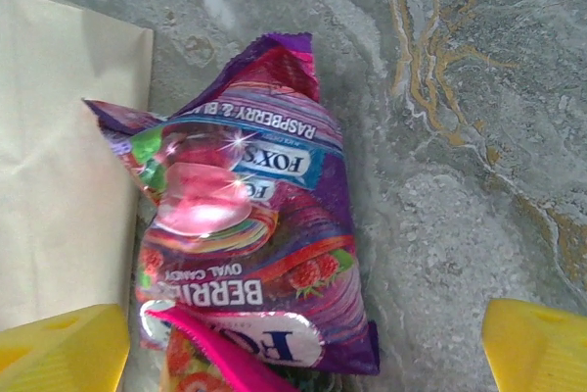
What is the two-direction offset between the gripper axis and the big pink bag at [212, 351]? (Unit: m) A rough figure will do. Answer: 0.04 metres left, then 0.06 metres down
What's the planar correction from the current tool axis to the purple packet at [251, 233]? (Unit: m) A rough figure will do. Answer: 0.02 metres left, then 0.02 metres down
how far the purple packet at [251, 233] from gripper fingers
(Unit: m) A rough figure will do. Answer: About 0.07 metres
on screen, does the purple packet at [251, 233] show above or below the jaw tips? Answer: Above
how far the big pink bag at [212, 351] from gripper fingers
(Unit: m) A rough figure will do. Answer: About 0.08 metres
